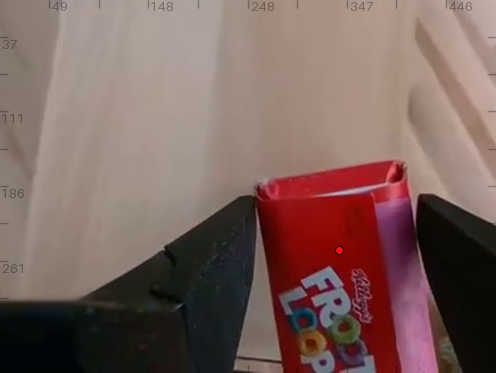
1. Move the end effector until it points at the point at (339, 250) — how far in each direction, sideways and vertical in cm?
left 0.1, down 0.4
